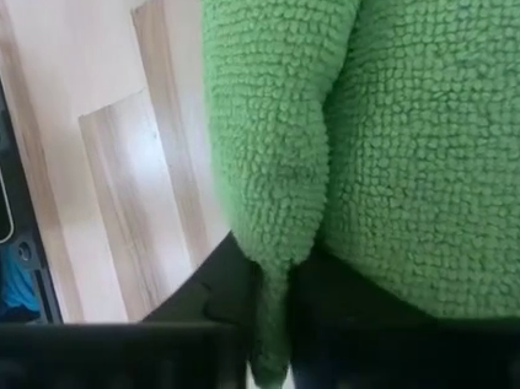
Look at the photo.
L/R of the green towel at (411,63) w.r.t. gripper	Right
